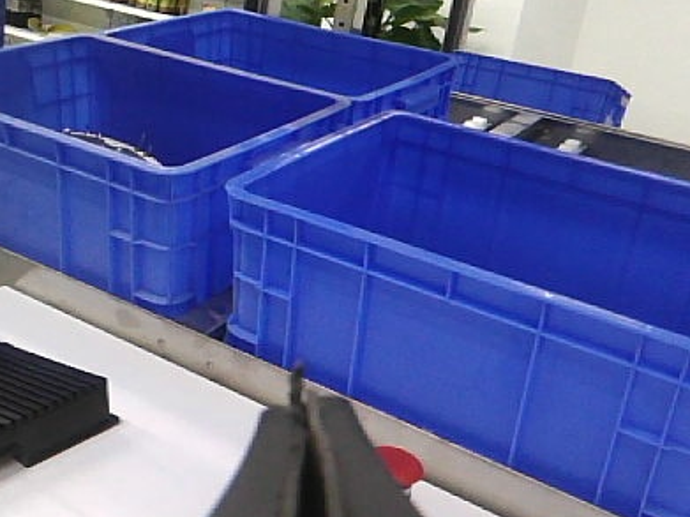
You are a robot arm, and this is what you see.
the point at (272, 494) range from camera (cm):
8.9
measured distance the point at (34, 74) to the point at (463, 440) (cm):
73.9
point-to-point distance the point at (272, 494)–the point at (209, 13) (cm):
137.6
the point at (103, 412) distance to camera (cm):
67.2
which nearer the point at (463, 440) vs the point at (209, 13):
point at (463, 440)
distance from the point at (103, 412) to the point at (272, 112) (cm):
47.6
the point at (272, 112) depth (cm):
103.2
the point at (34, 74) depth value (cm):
109.0
